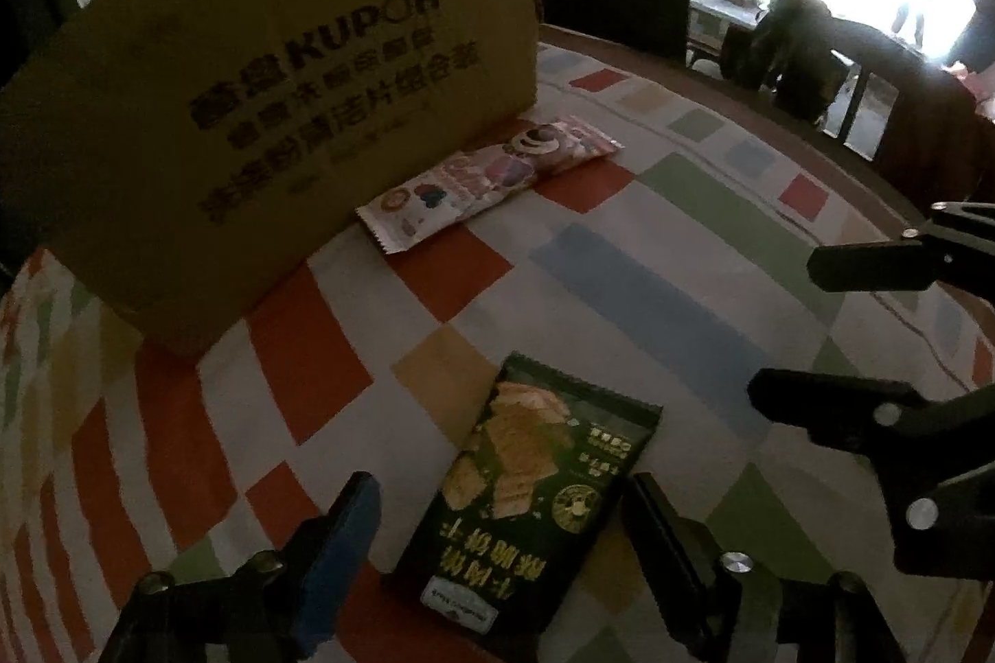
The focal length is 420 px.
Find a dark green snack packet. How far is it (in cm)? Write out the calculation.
Pixel: (533, 508)
Edge pixels: (449, 470), (594, 541)
Span in pixels = sqrt((594 - 449)**2 + (541 - 470)**2) = 161 px
Actual span ~ 4.6 cm
Distance from the camera = focal length * actual span / span in pixels = 420 * 4.6 / 161 = 12.0 cm
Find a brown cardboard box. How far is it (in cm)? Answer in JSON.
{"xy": [265, 110], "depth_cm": 10.8}
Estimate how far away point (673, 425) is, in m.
0.13
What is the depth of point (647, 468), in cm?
12.3
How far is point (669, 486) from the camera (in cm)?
12.0
